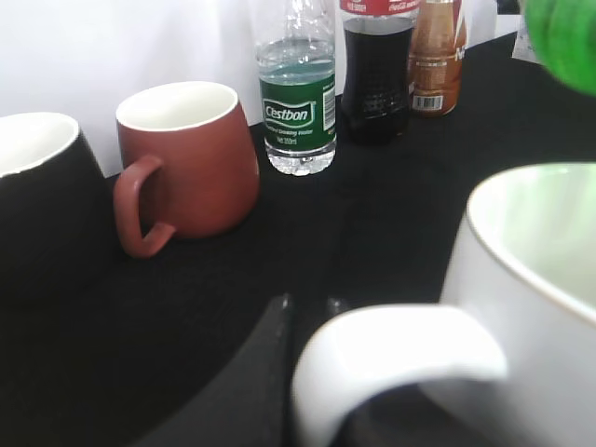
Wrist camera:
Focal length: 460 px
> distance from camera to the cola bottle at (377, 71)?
approx. 38.2 cm
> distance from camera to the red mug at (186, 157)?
approx. 27.5 cm
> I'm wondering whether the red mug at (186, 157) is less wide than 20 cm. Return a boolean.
true
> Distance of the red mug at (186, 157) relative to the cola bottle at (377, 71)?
approx. 19.0 cm
